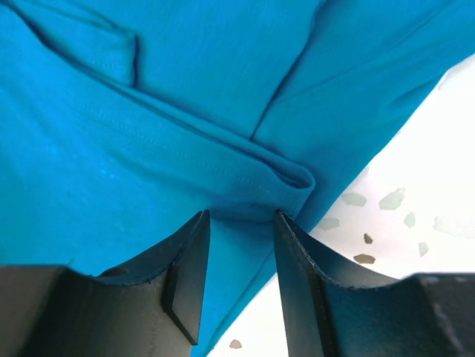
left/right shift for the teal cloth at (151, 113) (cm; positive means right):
-4.3
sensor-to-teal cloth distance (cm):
14.1
